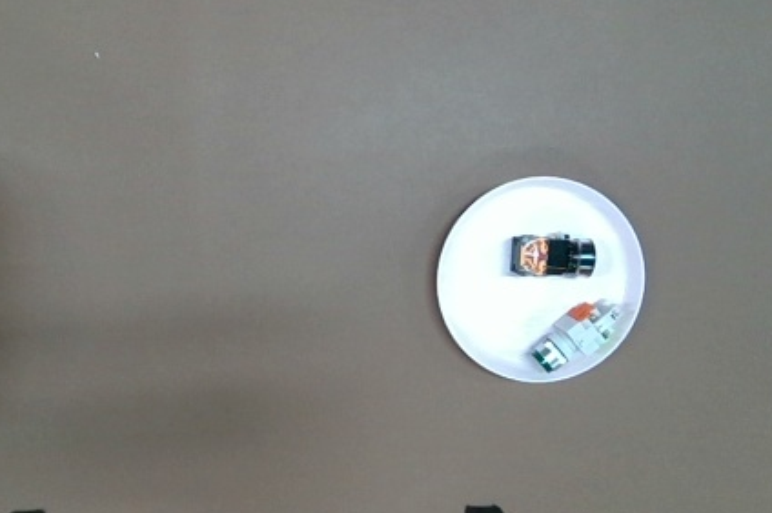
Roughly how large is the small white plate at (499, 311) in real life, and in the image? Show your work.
Real size ≈ 18.6 cm
Edge pixels: (437, 279), (643, 279)
Size in pixels = 643 − 437 = 206 px
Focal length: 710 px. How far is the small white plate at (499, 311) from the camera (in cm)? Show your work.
Distance = focal length × real size / size in pixels = 710 × 18.6 / 206 = 64.1 cm
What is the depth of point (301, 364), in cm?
65.4
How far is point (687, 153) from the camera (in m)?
0.633
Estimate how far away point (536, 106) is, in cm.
63.1
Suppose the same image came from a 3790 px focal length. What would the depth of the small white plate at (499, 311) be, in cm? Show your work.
Distance = focal length × real size / size in pixels = 3790 × 18.6 / 206 = 342.2 cm
